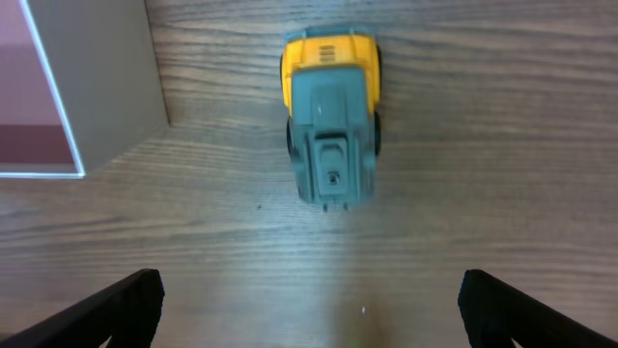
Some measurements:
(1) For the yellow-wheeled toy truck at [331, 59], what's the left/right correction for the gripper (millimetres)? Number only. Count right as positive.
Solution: 13
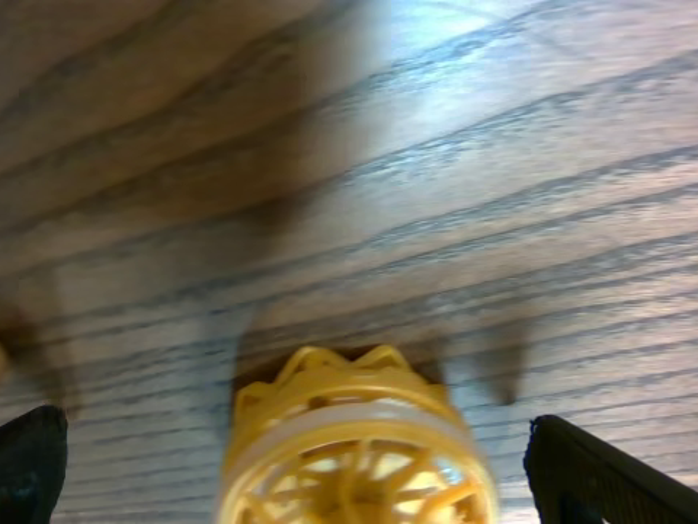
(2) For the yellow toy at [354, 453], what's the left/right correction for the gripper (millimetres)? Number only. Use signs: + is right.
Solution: 10
